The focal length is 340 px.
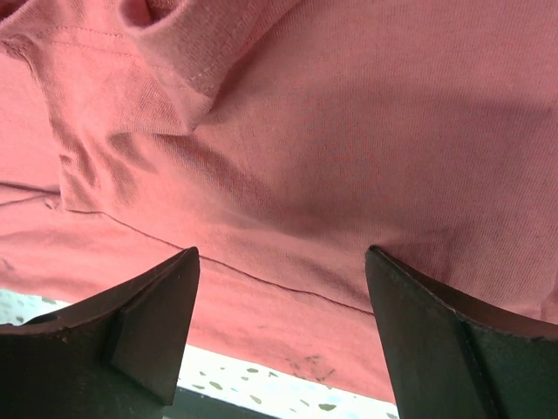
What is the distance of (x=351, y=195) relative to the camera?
12.9cm

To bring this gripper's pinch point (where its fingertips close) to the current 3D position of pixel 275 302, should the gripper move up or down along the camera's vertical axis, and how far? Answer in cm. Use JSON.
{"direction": "down", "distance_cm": 3.0}

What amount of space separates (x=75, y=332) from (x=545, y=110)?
12.4cm

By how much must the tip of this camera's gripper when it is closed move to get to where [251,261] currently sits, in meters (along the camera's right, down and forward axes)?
(-0.015, 0.005, 0.018)

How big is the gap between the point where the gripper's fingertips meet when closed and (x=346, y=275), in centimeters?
3.2

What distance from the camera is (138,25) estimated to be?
104mm

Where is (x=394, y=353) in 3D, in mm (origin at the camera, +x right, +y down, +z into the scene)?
(36, 46, 113)

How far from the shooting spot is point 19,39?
5.17 inches

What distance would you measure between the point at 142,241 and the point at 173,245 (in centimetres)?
2.1

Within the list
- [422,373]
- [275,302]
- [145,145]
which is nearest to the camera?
[422,373]

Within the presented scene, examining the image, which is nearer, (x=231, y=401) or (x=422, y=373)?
(x=422, y=373)

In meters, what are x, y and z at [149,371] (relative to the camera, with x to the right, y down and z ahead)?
(-0.038, 0.043, 0.094)

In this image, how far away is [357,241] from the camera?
141mm

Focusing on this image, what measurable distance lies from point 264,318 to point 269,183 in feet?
0.32

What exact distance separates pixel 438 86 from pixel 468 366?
74mm

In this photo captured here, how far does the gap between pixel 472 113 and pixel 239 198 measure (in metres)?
0.09

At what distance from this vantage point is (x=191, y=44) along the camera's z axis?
0.330ft

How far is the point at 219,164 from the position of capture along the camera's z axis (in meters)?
0.14

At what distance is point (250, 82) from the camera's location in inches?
4.48

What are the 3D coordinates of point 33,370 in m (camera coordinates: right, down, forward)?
(-0.040, 0.024, 0.053)

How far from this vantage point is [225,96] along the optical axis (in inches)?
4.73

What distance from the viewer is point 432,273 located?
0.14 meters

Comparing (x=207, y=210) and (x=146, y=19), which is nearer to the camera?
(x=146, y=19)

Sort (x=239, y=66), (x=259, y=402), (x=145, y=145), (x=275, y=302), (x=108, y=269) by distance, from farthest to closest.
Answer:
(x=259, y=402) > (x=108, y=269) > (x=275, y=302) > (x=145, y=145) > (x=239, y=66)

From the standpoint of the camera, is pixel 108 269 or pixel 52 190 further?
pixel 108 269

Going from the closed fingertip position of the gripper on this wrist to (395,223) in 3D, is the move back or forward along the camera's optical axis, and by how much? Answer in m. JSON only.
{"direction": "back", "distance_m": 0.019}

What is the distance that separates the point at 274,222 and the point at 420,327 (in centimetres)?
7.2
